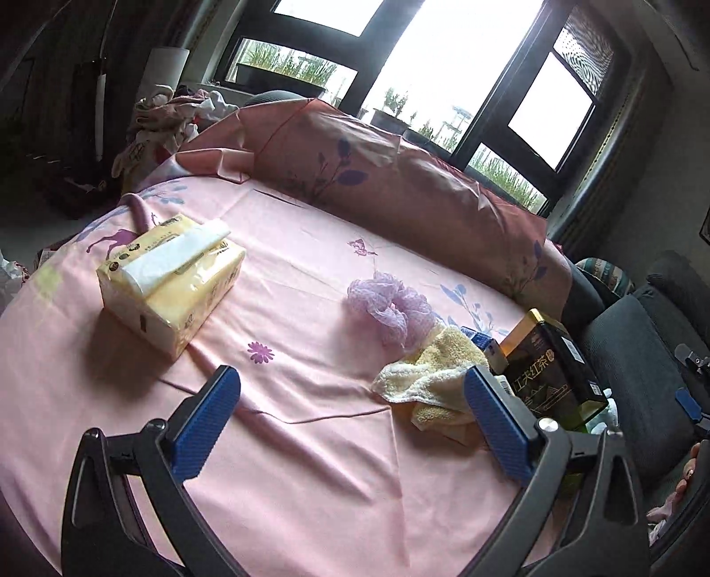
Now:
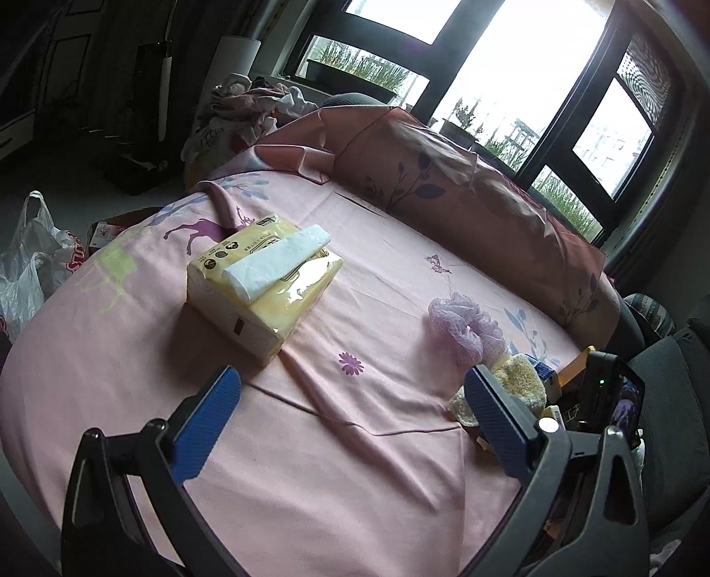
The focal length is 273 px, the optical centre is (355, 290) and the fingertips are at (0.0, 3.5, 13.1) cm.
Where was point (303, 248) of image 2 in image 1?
[199, 242]
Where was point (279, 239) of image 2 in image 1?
[177, 236]
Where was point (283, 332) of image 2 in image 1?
[177, 323]
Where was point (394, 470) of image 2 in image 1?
[313, 459]
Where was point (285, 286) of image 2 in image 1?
[181, 279]
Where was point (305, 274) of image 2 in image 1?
[203, 266]
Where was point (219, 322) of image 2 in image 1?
[129, 322]
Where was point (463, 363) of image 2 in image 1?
[389, 342]
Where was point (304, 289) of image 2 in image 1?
[200, 280]
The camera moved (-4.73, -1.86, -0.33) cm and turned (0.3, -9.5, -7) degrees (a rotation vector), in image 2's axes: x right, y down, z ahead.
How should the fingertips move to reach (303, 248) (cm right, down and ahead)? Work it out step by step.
Same point in image 1: (199, 242)
Lens distortion: too large to triangulate
Depth by eye ~ 22.0 cm
Right of the camera ~ -4.3 cm
Down from the camera ~ -3.5 cm
Offset = (right, down, depth) - fingertips = (-4.3, -3.5, 22.0) - (0.0, 3.5, 13.1) = (-4.3, -7.0, 8.9) cm
Would the fingertips close on that exact spot? no
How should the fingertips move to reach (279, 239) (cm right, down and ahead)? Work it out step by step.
Same point in image 1: (177, 236)
Lens distortion: too large to triangulate
Depth by eye ~ 22.0 cm
Right of the camera ~ -6.4 cm
Down from the camera ~ -4.3 cm
Offset = (right, down, depth) - fingertips = (-6.4, -4.3, 22.0) - (0.0, 3.5, 13.1) = (-6.4, -7.8, 8.9) cm
Would the fingertips close on that exact spot? no
